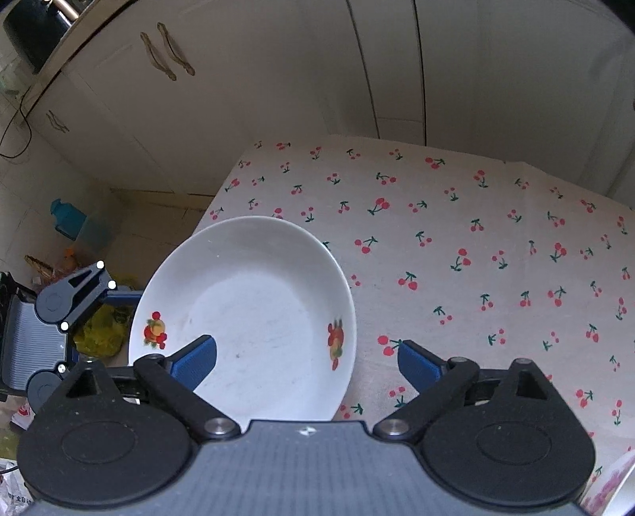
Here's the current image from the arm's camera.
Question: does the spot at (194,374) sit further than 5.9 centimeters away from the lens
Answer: Yes

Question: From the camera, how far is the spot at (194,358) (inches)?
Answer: About 4.4 inches

